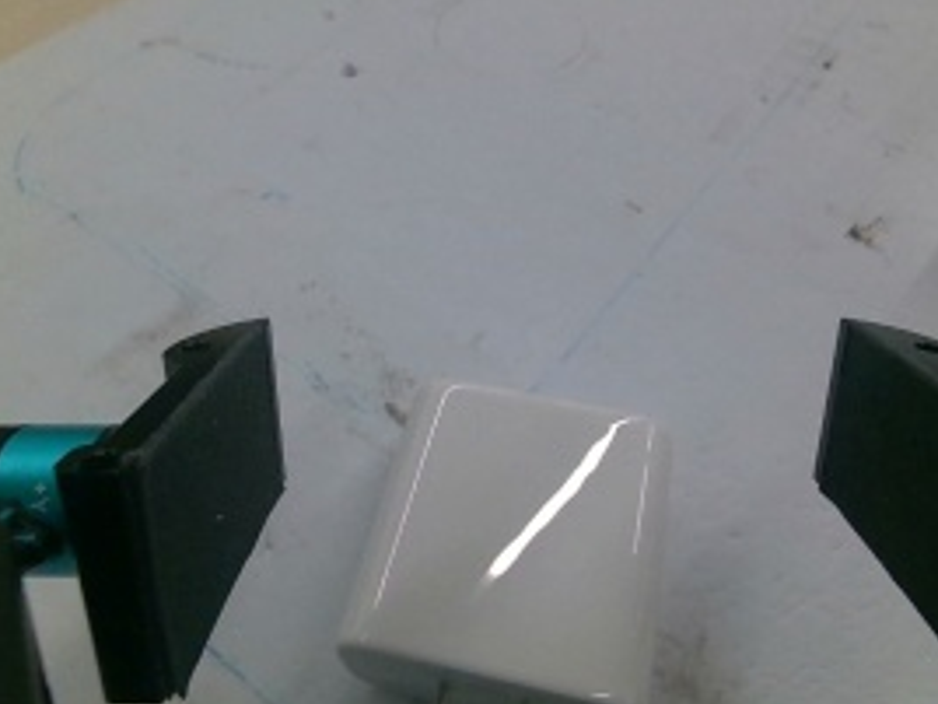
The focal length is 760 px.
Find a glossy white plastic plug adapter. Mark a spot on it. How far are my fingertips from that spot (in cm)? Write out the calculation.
Where the fingertips would meet: pixel (548, 407), depth ≈ 11.4 cm
Glossy white plastic plug adapter: pixel (505, 586), depth ≈ 11.3 cm
Ahead = object depth - fingertip depth = 11.3 - 11.4 = -0.1 cm
Right of the fingertips ≈ -0.6 cm
Down from the fingertips ≈ 2.7 cm
Straight-line distance = √(ahead² + right² + down²) = √((-0.1)² + (-0.6)² + 2.7²) = 2.8 cm
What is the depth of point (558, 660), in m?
0.11
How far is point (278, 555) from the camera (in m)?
0.15
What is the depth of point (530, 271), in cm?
18.9
